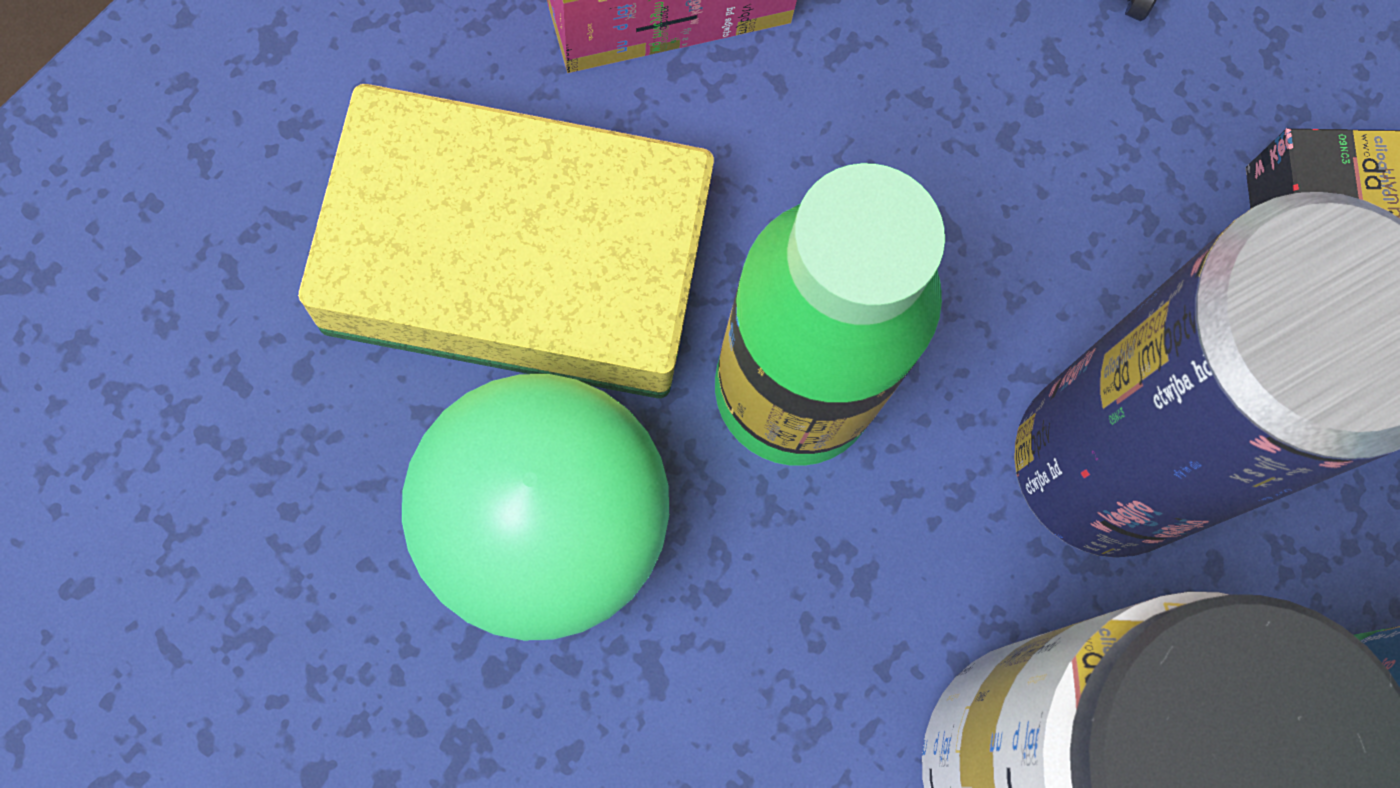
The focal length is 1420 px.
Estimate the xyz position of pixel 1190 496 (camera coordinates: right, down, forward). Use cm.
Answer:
(10.7, 2.2, 31.0)

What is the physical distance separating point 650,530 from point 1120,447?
10.9cm

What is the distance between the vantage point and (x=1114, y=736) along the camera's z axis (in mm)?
245

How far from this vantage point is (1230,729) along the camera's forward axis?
0.247m

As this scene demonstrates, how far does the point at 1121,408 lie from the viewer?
310mm

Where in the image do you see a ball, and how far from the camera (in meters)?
(535, 507), 0.317 meters

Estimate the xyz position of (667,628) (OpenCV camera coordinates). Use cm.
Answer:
(-0.9, 6.2, 37.6)

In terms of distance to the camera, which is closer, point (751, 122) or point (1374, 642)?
point (1374, 642)

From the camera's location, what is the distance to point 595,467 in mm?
323

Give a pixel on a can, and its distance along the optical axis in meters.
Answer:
[1226,382], 0.264 meters

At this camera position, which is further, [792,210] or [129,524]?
[129,524]

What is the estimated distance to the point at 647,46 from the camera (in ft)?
1.353

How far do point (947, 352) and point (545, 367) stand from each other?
0.371ft

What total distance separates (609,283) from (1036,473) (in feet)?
0.400

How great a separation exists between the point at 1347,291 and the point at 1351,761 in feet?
0.282

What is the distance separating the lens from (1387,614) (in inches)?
15.32

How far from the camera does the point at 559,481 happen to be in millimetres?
319

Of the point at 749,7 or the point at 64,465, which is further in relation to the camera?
the point at 749,7

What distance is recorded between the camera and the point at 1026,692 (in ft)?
0.942
